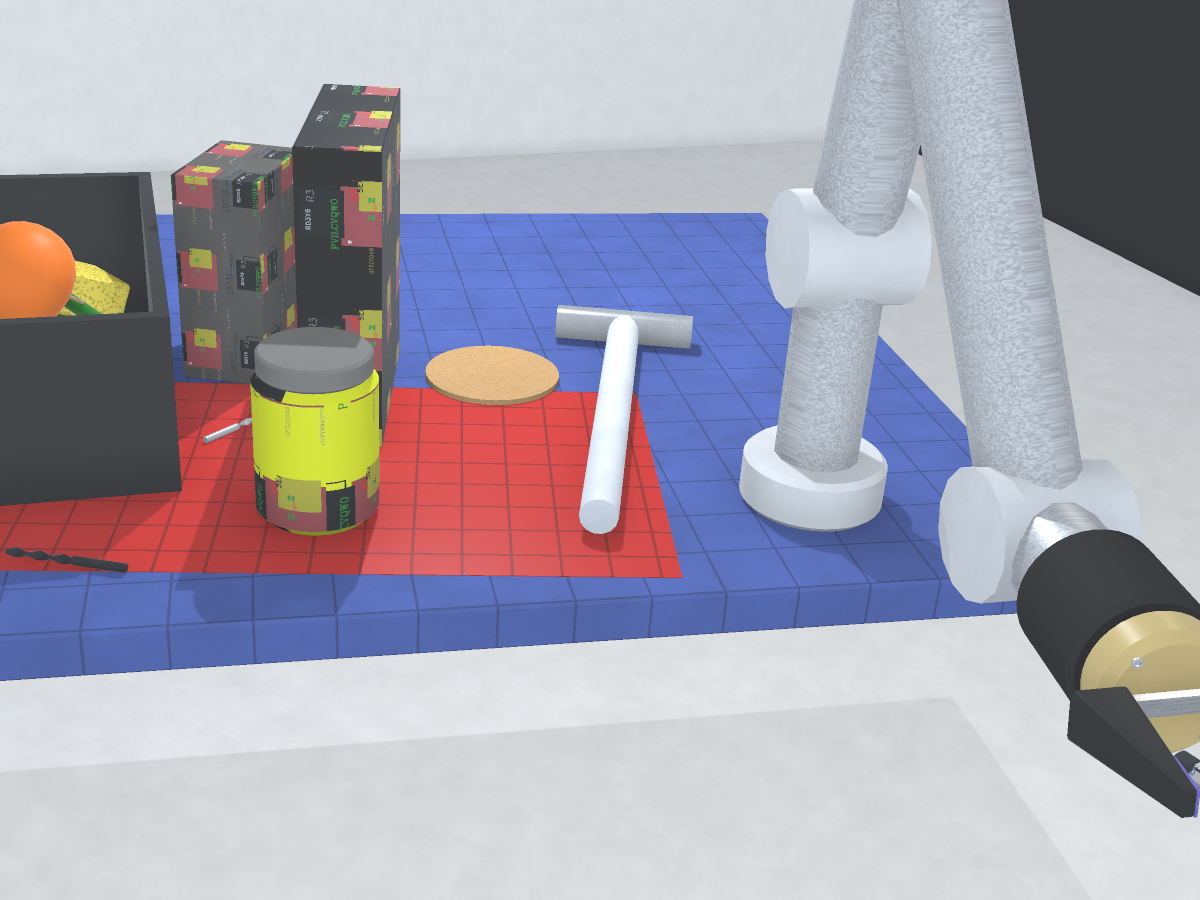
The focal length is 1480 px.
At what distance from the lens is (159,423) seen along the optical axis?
0.923m

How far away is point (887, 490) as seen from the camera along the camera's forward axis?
101.3cm

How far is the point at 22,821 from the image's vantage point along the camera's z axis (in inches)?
72.80

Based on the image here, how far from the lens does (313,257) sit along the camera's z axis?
3.135 ft

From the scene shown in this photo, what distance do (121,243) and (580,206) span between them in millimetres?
3138

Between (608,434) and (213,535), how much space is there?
26.9cm

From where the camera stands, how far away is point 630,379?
3.610ft

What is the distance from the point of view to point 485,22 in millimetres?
4435

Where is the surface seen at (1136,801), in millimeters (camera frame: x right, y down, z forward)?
(734, 481, 2026)

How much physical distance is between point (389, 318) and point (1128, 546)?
0.546 m

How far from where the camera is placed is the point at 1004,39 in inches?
30.10

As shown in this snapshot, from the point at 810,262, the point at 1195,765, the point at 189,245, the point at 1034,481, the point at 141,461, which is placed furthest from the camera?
the point at 189,245

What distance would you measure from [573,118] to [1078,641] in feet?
13.741

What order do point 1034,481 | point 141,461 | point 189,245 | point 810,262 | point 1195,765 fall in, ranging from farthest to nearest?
point 189,245
point 141,461
point 810,262
point 1034,481
point 1195,765

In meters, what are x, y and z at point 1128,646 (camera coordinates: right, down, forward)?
(0.226, 0.084, 0.635)

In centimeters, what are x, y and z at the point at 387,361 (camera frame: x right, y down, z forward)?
(-14.9, -6.2, 104.1)

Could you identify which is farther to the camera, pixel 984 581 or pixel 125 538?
pixel 125 538

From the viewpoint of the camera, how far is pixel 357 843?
1.853 metres

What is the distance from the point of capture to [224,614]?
0.828m

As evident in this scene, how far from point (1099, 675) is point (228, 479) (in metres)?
0.567

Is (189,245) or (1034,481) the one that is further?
(189,245)

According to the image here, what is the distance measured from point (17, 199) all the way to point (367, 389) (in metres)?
0.410

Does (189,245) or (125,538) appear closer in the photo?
(125,538)
